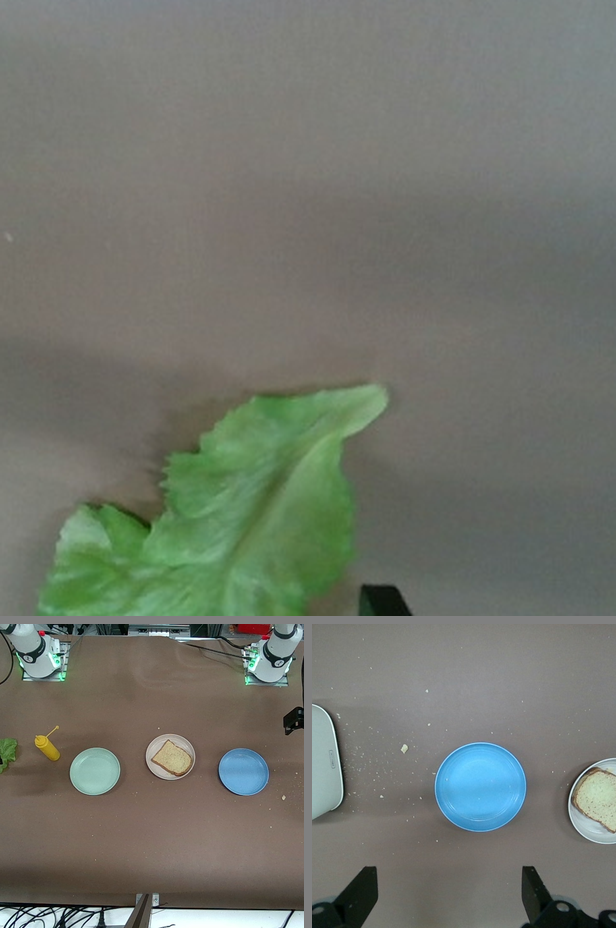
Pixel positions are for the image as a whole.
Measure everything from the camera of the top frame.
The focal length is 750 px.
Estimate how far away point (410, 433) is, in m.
0.228
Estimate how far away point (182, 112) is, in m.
0.200
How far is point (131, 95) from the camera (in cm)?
20.0
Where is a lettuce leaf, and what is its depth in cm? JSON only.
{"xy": [211, 605], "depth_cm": 24.8}
